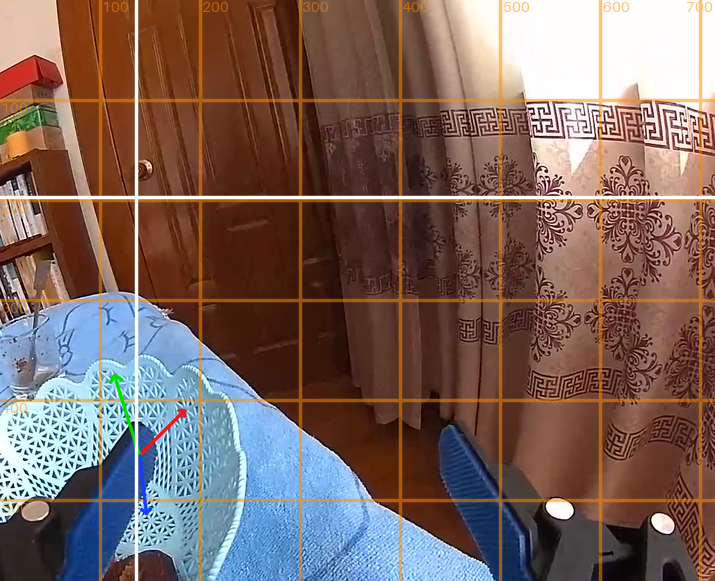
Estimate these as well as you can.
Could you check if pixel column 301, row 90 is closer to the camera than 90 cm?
no
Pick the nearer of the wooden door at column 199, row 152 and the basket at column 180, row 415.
basket
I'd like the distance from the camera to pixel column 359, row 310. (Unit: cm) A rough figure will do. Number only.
118
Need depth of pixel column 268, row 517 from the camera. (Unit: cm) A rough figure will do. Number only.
16
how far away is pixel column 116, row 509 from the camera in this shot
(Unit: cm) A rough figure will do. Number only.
7
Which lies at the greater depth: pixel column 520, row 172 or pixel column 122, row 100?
pixel column 122, row 100
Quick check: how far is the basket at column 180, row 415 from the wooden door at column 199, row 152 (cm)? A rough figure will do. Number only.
120
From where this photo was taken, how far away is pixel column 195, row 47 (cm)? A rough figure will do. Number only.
108
